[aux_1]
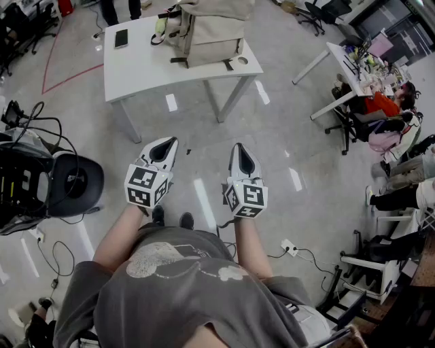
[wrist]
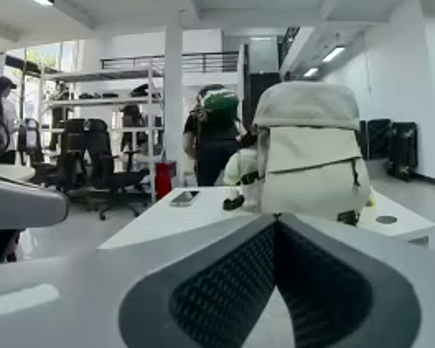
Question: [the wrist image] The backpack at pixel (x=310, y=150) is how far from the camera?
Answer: 1.9 feet

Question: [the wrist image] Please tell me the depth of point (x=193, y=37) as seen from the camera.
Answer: 15.0 feet

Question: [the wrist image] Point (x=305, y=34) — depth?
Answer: 12.8 feet

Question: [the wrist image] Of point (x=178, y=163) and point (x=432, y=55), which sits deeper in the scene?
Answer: point (x=178, y=163)

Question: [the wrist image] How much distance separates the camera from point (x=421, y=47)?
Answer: 7.5 feet

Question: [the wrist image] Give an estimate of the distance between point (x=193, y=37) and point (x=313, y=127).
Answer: 15.8 feet

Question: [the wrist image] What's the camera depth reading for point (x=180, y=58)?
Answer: 11.6 feet

